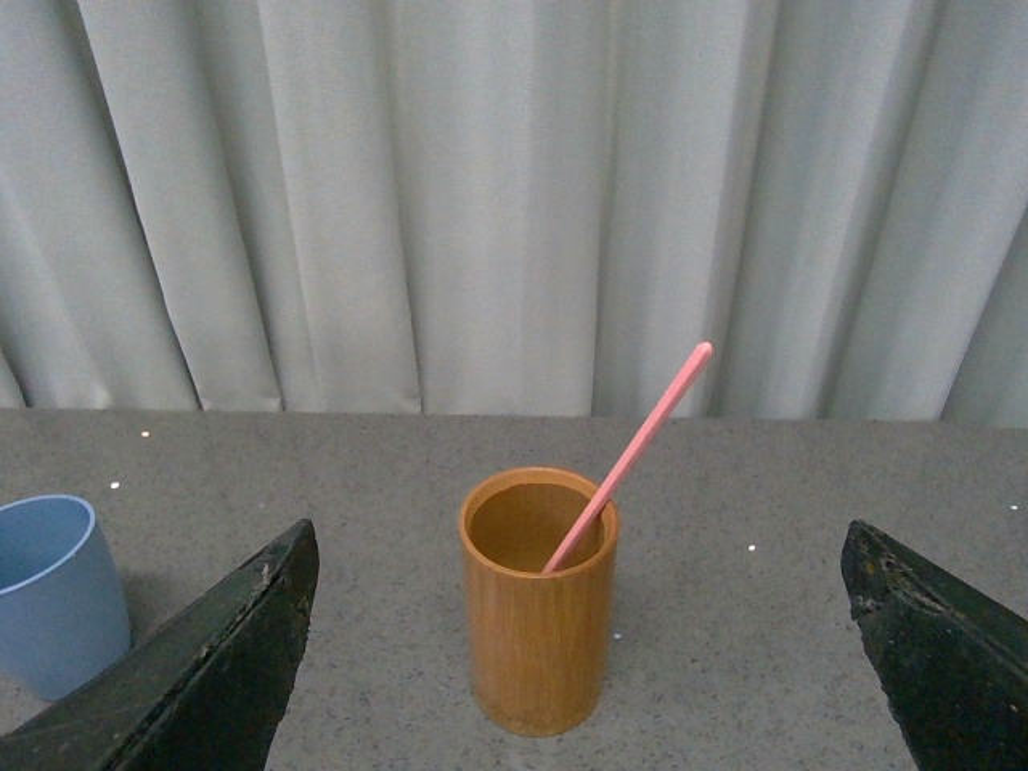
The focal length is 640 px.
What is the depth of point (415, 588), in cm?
44.8
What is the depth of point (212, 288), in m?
0.563
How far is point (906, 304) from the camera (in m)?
0.605
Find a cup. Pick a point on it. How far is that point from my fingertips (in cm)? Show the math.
Where the fingertips would meet: pixel (565, 537), depth ~ 10.0 cm
Cup: pixel (537, 627), depth ~ 30.8 cm
Forward = object depth - fingertip depth = 30.8 - 10.0 = 20.8 cm
Right of the fingertips ~ 0.3 cm
Down from the fingertips ~ 9.0 cm
Distance = sqrt(forward**2 + right**2 + down**2) = sqrt(20.8**2 + 0.3**2 + 9.0**2) = 22.7 cm
